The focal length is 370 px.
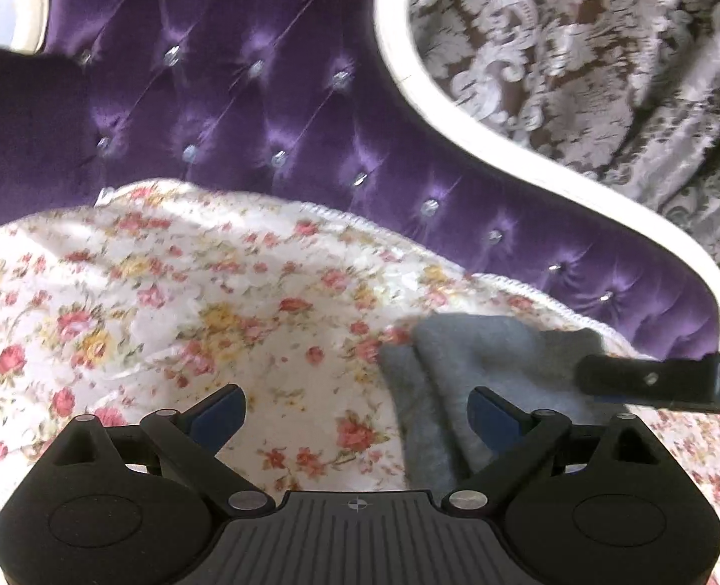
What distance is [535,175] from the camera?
430mm

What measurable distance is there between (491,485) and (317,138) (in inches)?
16.07

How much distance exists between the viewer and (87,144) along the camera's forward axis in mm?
299

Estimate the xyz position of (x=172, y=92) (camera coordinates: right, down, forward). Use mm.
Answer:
(-205, -221, 330)

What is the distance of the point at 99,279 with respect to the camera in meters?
0.218

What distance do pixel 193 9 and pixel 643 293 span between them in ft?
2.234

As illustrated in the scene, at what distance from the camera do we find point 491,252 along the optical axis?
0.456 meters

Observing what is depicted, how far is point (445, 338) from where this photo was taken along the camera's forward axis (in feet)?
0.876

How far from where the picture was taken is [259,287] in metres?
0.278

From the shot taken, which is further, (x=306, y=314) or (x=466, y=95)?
(x=466, y=95)

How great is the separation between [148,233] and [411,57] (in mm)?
363

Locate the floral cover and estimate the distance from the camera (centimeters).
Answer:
(161, 311), 22.0 centimeters

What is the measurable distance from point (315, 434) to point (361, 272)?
171 mm

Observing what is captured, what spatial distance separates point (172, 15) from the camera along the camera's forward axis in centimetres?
27.7

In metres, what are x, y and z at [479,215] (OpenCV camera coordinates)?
(0.149, -0.096, 0.443)

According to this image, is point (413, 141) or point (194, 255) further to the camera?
point (413, 141)

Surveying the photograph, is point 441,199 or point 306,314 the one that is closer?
point 306,314

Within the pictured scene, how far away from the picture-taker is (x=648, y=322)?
0.446 meters
